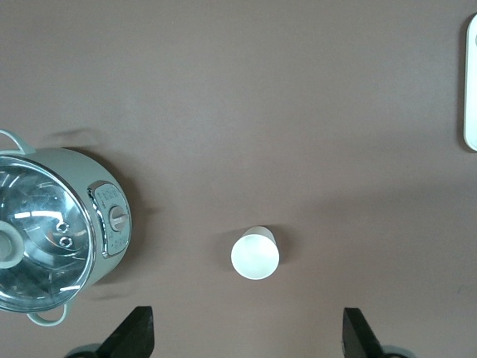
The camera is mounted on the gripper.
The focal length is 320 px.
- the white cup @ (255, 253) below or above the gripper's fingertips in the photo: above
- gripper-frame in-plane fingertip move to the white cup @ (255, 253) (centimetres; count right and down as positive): [-1.1, 4.5]
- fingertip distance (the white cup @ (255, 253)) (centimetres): 33.9
